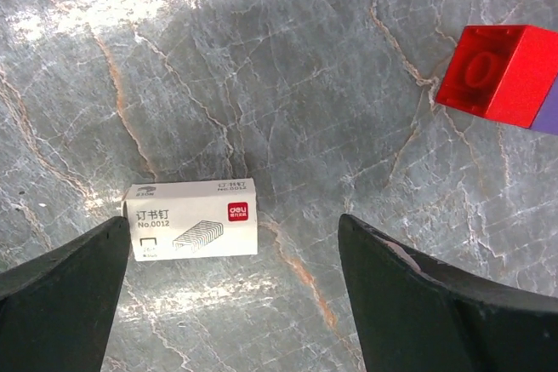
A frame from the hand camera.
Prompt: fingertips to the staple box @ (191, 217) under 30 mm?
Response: yes

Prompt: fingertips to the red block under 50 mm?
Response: no

